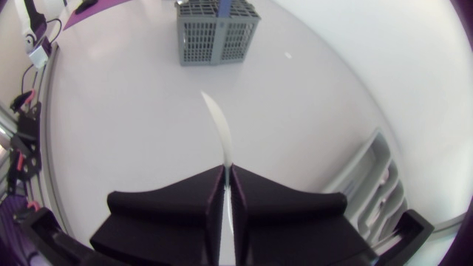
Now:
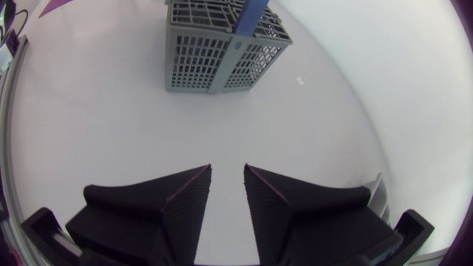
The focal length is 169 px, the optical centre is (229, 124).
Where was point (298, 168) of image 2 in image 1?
[289, 114]
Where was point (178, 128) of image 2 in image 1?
[190, 87]
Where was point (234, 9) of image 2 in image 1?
[218, 5]
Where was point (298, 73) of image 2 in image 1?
[286, 48]
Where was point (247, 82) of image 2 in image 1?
[238, 54]
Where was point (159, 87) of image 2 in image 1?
[175, 64]
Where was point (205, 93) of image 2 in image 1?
[209, 65]
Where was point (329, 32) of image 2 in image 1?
[314, 13]
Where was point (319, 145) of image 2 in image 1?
[309, 98]
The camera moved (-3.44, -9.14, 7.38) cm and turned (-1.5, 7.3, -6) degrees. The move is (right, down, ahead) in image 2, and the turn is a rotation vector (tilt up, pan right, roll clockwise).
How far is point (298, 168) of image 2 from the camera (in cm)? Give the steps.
In image 1: (289, 114)
Lens distortion: too large to triangulate
Depth ≈ 25.6 cm
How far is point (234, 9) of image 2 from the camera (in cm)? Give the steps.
In image 1: (218, 5)
Lens distortion: too large to triangulate
Depth ≈ 16.9 cm
